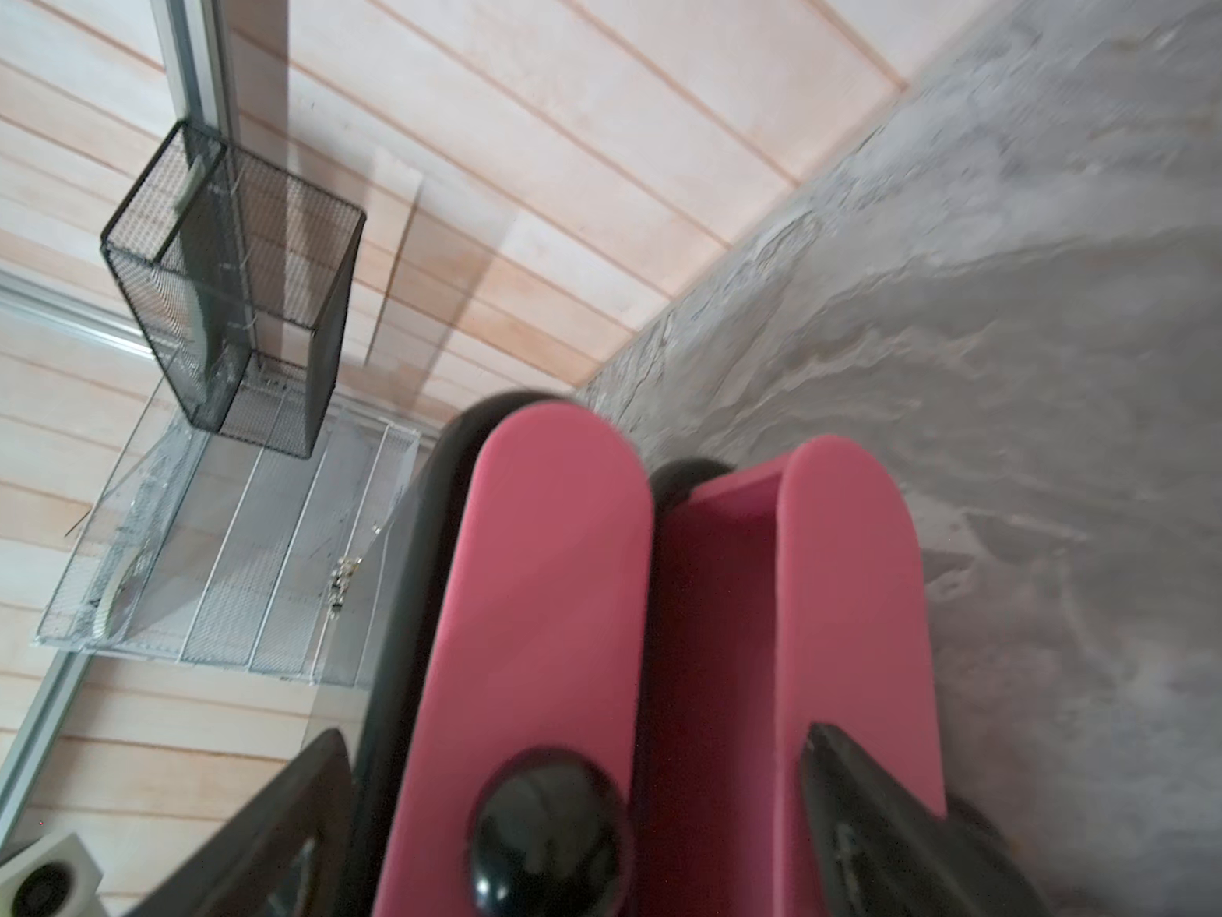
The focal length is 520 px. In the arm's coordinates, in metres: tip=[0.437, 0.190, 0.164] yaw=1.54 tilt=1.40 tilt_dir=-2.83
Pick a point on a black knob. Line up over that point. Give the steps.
Black knob: pixel (548, 825)
Spot straight below the gripper: (591, 759)
Gap right in the picture ≈ -0.003 m
Gap up in the picture ≈ -0.010 m
Picture right, in the arm's axes = (cos(yaw), sin(yaw)) = (cos(1.54), sin(1.54)) = (0.031, 1.000)
Picture up, in the arm's axes = (-sin(yaw), cos(yaw)) = (-1.000, 0.031)
Move = gap right * picture right + gap up * picture up = -0.003 * (0.031, 1.000) + (-0.010) * (-1.000, 0.031) = (0.010, -0.003) m
Target = tip + move = (0.437, 0.190) + (0.010, -0.003) = (0.447, 0.187) m
Length of the move = sqrt(0.010^2 + (-0.003)^2) = 0.010 m
Lined up to begin with (within 0.02 m)? 0.010 < 0.02, so yes
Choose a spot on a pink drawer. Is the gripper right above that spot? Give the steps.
Pink drawer: pixel (537, 608)
Spot straight below the gripper: (591, 759)
Gap right in the picture ≈ -0.010 m
Gap up in the picture ≈ 0.031 m
Picture right, in the arm's axes = (cos(yaw), sin(yaw)) = (cos(1.54), sin(1.54)) = (0.031, 1.000)
Picture up, in the arm's axes = (-sin(yaw), cos(yaw)) = (-1.000, 0.031)
Move = gap right * picture right + gap up * picture up = -0.010 * (0.031, 1.000) + 0.031 * (-1.000, 0.031) = (-0.031, -0.009) m
Target = tip + move = (0.437, 0.190) + (-0.031, -0.009) = (0.406, 0.181) m
Length of the move = sqrt((-0.031)^2 + (-0.009)^2) = 0.032 m
Lined up (within 0.02 m)? 0.032 >= 0.02, so no
